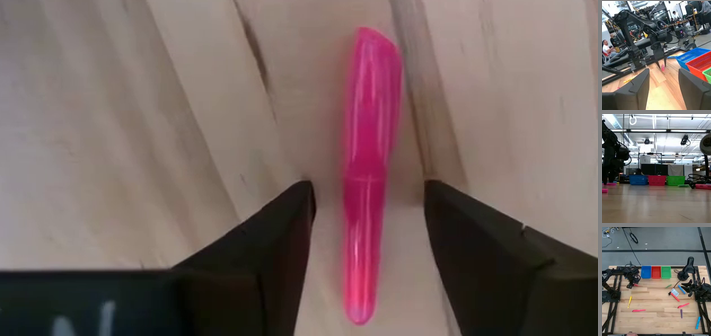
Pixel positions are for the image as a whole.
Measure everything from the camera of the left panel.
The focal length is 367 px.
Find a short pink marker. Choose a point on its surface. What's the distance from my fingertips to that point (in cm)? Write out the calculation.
Where the fingertips would meet: at (371, 200), depth ~ 11.0 cm
Short pink marker: at (368, 168), depth ~ 10.2 cm
Ahead = object depth - fingertip depth = 10.2 - 11.0 = -0.8 cm
Right of the fingertips ~ -0.1 cm
Down from the fingertips ~ -1.0 cm
Straight-line distance = sqrt(ahead**2 + right**2 + down**2) = sqrt((-0.8)**2 + (-0.1)**2 + (-1.0)**2) = 1.3 cm
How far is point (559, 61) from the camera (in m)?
0.105
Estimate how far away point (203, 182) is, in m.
0.107
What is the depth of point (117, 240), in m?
0.109
